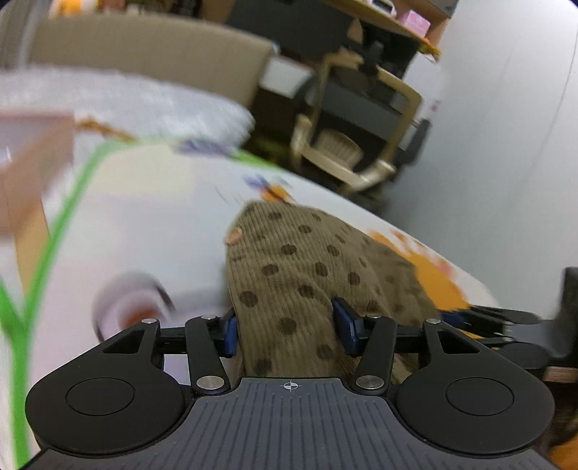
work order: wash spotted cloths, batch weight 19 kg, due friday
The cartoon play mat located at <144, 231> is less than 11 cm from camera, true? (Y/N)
N
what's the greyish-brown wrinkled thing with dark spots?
a bunched-up piece of cloth
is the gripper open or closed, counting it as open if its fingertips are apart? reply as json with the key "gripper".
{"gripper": "open"}
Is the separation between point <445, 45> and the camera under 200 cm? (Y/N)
Y
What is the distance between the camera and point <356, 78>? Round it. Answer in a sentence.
From the viewpoint of this photo, point <356, 78> is 98 cm away.
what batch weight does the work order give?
the batch weight is 19 kg.
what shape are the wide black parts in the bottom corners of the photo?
they're rounded, like discs.
